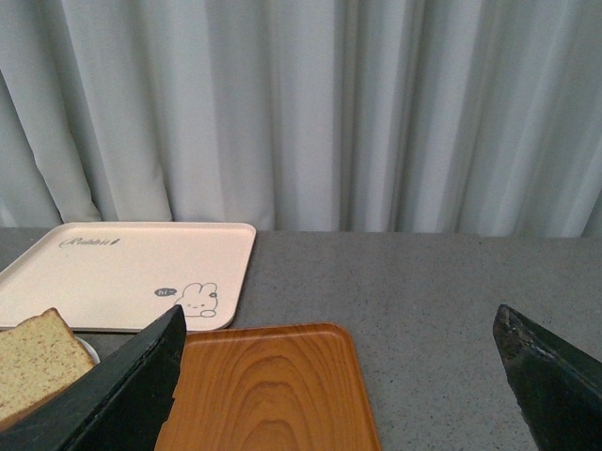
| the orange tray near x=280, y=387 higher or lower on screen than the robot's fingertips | Lower. |
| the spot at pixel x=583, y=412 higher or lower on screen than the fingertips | Lower. |
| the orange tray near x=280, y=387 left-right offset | 3.1 centimeters to the left. |
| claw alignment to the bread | 26.2 centimeters to the left, then 22.4 centimeters down. |
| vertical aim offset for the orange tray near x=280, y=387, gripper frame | 28.2 centimeters down. |
